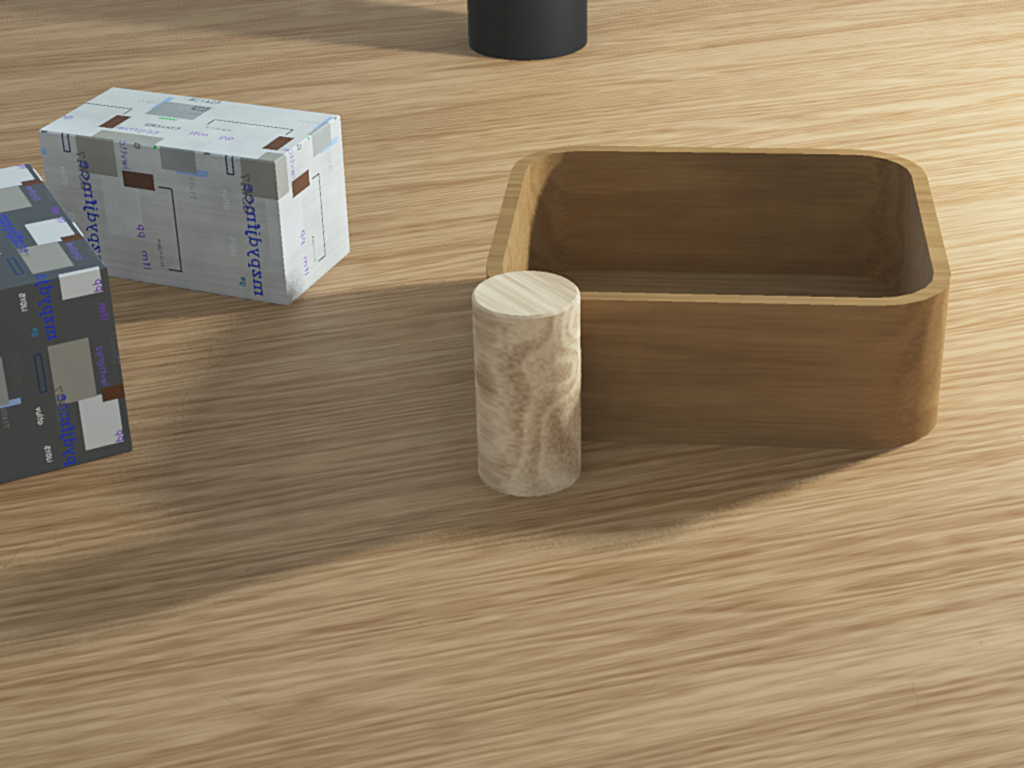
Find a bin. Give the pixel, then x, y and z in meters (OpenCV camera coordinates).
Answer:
[740,248], at (0.106, -0.063, 0.867)

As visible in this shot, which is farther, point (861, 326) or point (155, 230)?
point (155, 230)

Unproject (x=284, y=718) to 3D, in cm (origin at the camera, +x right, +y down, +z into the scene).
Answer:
(-7.2, 10.7, 59.5)

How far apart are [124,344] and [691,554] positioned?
295 millimetres

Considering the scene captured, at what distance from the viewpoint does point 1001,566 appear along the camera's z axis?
26.00 inches

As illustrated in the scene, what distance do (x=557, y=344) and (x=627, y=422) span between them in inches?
2.81

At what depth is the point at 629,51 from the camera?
1170 mm

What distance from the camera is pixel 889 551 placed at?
670mm

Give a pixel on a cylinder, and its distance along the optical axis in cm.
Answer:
[527,382], 68.4 cm

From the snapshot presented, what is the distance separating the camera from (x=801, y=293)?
85.2 centimetres

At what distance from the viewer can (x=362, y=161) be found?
3.337 feet

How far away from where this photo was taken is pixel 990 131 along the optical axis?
1.03 meters

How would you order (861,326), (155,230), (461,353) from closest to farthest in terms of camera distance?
(861,326) → (461,353) → (155,230)

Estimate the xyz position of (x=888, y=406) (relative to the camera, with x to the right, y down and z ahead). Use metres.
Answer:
(0.146, 0.009, 0.725)

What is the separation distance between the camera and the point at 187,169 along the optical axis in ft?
2.78

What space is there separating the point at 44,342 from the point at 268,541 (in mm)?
117

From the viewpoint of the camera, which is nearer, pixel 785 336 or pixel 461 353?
pixel 785 336

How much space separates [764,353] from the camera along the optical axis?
718 mm

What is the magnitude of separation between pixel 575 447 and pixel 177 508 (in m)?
0.15
